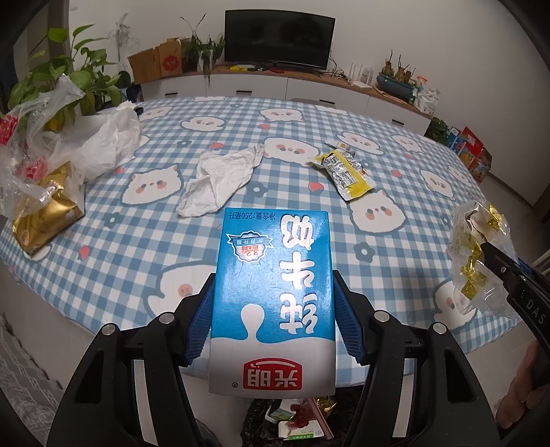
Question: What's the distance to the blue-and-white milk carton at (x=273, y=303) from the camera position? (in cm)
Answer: Approximately 10.1 centimetres.

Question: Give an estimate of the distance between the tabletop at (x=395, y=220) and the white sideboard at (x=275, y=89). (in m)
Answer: Straight line: 1.303 metres.

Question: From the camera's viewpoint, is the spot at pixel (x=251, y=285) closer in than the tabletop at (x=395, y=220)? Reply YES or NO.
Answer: YES

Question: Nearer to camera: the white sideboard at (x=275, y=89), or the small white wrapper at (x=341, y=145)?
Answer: That would be the small white wrapper.

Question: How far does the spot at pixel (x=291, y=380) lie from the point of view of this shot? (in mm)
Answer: Maybe 81 millimetres.

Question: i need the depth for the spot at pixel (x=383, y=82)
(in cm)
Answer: About 111.7 centimetres.

